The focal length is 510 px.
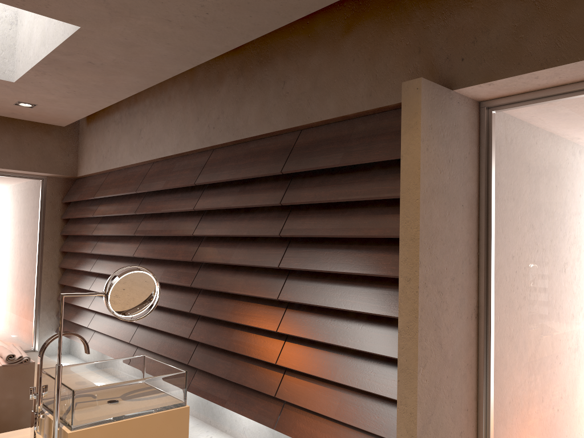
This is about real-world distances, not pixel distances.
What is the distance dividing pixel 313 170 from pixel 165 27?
1.18 metres

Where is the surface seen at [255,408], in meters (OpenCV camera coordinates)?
(-0.23, 1.18, 3.14)

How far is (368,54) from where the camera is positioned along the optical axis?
2.68m

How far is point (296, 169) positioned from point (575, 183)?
1420 millimetres

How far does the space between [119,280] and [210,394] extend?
2.11m

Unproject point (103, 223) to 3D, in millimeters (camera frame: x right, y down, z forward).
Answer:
(-1919, 44, 5150)

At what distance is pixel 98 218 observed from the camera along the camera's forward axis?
534cm

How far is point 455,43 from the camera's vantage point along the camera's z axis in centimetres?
230

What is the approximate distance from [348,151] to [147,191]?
246 centimetres

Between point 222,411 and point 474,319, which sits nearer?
point 474,319

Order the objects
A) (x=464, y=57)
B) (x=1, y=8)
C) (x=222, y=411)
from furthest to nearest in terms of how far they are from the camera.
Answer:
(x=1, y=8), (x=222, y=411), (x=464, y=57)

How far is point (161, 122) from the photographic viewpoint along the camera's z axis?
14.3ft

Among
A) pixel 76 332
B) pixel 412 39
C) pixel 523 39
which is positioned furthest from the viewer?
pixel 76 332

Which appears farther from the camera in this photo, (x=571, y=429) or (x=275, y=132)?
(x=275, y=132)

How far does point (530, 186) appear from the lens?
2.29m

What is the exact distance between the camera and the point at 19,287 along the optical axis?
5649mm

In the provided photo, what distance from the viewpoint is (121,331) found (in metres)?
4.63

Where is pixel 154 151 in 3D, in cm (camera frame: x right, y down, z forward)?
(-120, -59, 443)

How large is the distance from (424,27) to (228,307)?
2.11 meters

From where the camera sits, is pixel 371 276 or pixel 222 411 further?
pixel 222 411

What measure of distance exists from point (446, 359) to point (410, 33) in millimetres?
1553

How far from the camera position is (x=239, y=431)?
348cm

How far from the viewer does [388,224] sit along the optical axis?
97.2 inches
